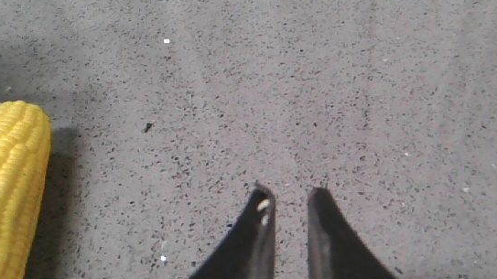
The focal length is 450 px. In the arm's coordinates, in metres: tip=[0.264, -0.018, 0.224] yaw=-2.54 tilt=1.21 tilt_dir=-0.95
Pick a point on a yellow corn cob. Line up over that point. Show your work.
Yellow corn cob: pixel (23, 125)
Spot straight below the gripper: below the picture
Gap right in the picture ≈ -0.152 m
Gap up in the picture ≈ 0.114 m
Picture right, in the arm's axes = (cos(yaw), sin(yaw)) = (cos(-2.54), sin(-2.54)) = (-0.824, -0.566)
Picture up, in the arm's axes = (-sin(yaw), cos(yaw)) = (0.566, -0.824)
Move = gap right × picture right + gap up × picture up = -0.152 × (-0.824, -0.566) + 0.114 × (0.566, -0.824) = (0.190, -0.008) m
Goal = tip + move = (0.264, -0.018) + (0.190, -0.008) = (0.454, -0.026) m
Length of the move = √(0.190² + (-0.008)²) = 0.190 m
Lined up to begin with (within 0.02 m)? 0.190 ≥ 0.02, so no
